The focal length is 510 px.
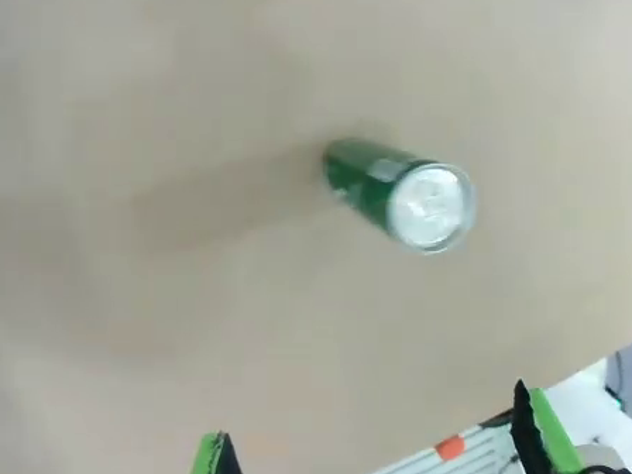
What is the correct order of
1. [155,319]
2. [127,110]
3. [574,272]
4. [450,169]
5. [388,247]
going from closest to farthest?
[450,169] < [127,110] < [155,319] < [388,247] < [574,272]

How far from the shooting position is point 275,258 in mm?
394

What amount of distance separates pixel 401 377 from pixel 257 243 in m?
0.196

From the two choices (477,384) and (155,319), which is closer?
(155,319)

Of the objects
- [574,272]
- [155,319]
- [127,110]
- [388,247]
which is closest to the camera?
[127,110]

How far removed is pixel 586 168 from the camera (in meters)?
0.460

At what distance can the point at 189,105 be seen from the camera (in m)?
0.341

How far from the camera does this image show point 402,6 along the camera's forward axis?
1.184 feet

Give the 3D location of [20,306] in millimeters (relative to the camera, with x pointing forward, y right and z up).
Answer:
(342, -225, -48)

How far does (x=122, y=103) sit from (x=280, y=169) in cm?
12.4

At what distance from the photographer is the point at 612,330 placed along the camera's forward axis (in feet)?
1.820

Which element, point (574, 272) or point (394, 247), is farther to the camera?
point (574, 272)

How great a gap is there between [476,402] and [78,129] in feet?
1.509

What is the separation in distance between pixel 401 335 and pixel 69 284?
0.285 m

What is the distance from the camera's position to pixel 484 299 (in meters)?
0.469

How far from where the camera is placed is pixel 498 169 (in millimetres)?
429

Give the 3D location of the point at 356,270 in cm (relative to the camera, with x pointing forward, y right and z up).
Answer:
(41.7, 3.3, -2.7)

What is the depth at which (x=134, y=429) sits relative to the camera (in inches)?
15.75

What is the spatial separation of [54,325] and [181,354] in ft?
0.344

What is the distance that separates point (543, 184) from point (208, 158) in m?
0.304

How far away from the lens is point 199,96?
0.341 meters

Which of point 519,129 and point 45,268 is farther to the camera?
point 519,129

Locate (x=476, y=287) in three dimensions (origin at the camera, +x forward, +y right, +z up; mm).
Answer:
(461, 149, -46)
